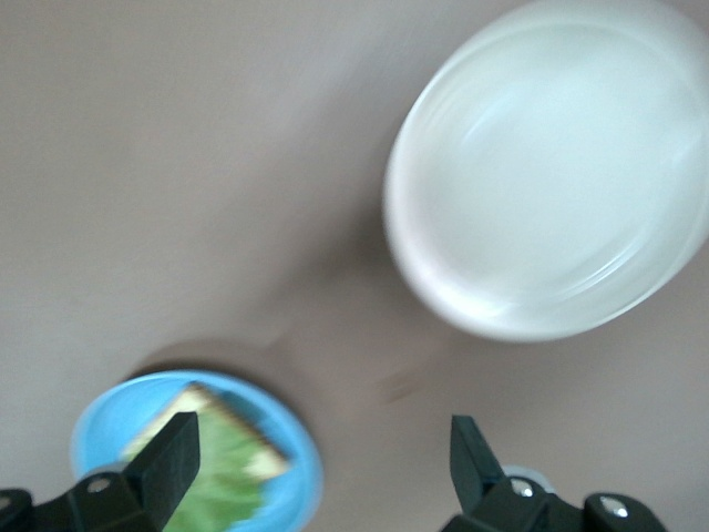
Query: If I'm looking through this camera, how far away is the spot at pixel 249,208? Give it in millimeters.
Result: 298 millimeters
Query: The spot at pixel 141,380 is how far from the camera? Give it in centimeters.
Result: 32.4 centimeters
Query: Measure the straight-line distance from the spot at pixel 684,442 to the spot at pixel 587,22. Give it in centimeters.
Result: 33.8 centimeters
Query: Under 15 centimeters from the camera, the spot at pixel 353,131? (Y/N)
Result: N
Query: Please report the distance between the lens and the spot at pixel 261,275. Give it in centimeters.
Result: 31.5 centimeters
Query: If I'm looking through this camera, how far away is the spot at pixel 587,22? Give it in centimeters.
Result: 23.1 centimeters
